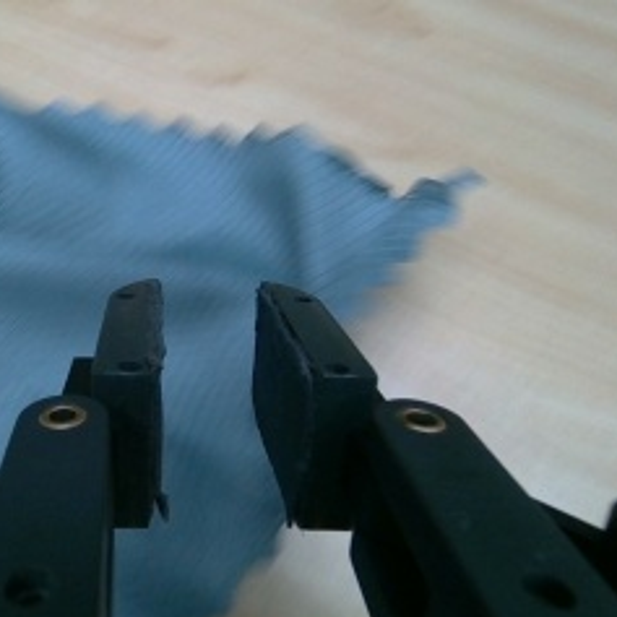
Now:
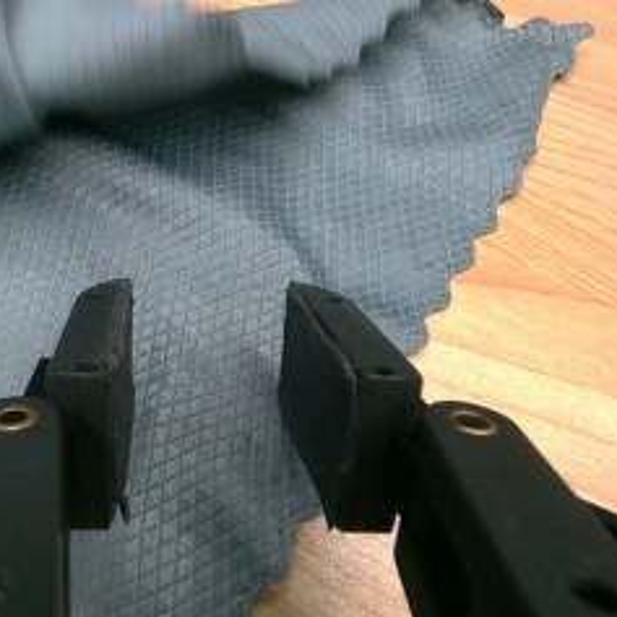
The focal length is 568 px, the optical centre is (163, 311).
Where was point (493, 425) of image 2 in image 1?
on the gripper
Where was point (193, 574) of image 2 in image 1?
out of view
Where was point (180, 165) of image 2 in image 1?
hidden
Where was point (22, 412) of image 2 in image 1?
on the gripper
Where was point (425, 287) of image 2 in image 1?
hidden
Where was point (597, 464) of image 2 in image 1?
out of view
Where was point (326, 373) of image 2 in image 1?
on the gripper
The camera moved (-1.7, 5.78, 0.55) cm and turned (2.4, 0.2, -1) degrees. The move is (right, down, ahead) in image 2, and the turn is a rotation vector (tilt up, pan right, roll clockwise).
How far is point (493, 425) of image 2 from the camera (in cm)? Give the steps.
Match in image 1: it moves with the camera, so can't triangulate
Depth by eye: about 6.5 cm
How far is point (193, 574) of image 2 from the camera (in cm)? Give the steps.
Match in image 1: out of view, so can't triangulate
Depth by eye: about 8.1 cm
